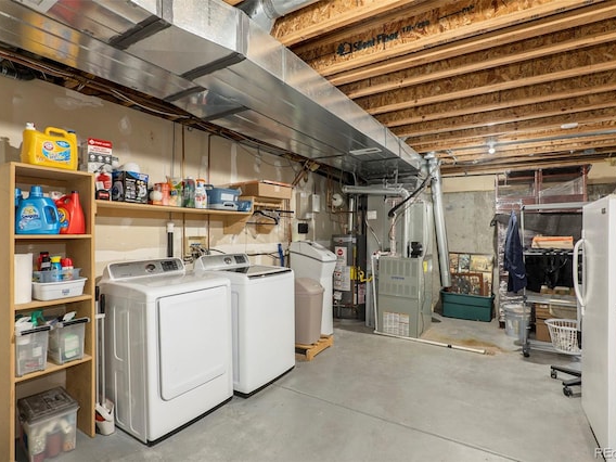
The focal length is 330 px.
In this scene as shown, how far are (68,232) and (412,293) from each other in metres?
3.89

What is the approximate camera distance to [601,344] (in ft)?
7.09

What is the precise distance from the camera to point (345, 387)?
3.09 m

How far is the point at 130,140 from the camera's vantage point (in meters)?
2.90

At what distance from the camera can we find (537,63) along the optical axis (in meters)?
2.59

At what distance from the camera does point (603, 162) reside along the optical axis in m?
5.13

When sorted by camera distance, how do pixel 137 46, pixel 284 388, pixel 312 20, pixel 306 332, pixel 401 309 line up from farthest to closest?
pixel 401 309 → pixel 306 332 → pixel 284 388 → pixel 312 20 → pixel 137 46

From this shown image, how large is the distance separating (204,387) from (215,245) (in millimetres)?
1504

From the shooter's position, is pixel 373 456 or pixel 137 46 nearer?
pixel 137 46

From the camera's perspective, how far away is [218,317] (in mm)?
2687

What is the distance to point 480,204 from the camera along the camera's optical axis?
19.7 ft

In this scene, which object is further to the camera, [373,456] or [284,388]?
[284,388]

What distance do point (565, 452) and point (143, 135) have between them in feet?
13.1

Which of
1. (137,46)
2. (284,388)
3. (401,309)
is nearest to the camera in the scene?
(137,46)

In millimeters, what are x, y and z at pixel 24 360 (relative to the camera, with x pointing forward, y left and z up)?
(2035, 1678, -769)

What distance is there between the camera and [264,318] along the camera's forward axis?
3049 millimetres

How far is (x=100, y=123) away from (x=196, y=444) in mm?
2507

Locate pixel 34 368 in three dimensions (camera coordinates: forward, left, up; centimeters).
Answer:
(208, 165, -83)

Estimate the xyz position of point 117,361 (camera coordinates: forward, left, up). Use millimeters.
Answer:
(2473, 1379, -950)

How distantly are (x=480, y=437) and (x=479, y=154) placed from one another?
4.11 meters

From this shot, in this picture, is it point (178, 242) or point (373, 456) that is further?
point (178, 242)

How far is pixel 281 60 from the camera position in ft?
7.08

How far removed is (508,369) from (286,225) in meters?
3.15
